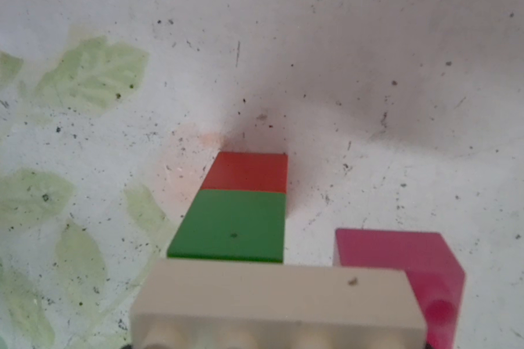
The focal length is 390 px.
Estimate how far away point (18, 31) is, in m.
0.173
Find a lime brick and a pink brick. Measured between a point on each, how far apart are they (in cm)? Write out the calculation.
Lime brick: pixel (234, 226), depth ≈ 12.4 cm
Pink brick: pixel (439, 301), depth ≈ 10.7 cm
Difference across the image ≈ 6.0 cm
Depth difference = 12.4 - 10.7 = 1.7 cm
Distance = √(difference across the image² + depth difference²) = √(6.0² + 1.7²) = 6.2 cm
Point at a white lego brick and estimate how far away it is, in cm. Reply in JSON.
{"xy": [327, 327], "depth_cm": 8.0}
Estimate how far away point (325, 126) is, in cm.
17.5
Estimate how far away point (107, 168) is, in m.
0.186
